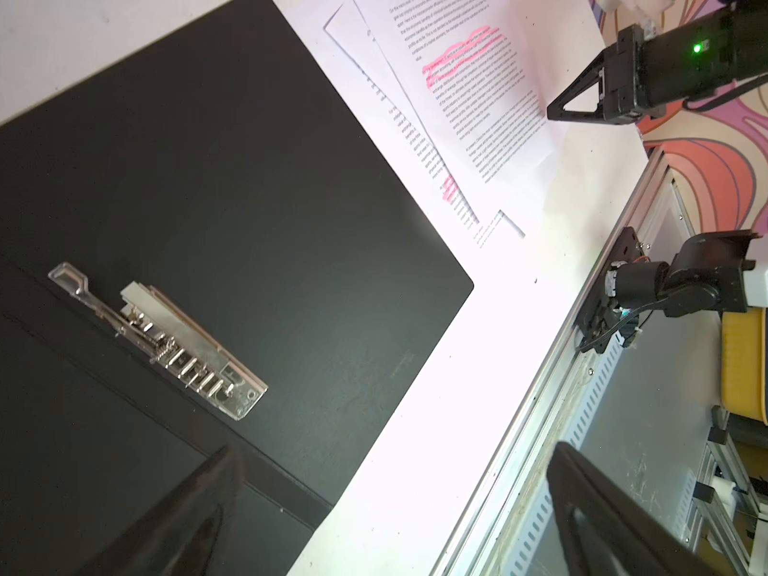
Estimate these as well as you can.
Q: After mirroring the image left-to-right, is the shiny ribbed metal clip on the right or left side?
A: Right
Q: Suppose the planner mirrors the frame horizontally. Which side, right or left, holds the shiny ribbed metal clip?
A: Right
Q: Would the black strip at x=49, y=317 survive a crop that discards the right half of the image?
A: Yes
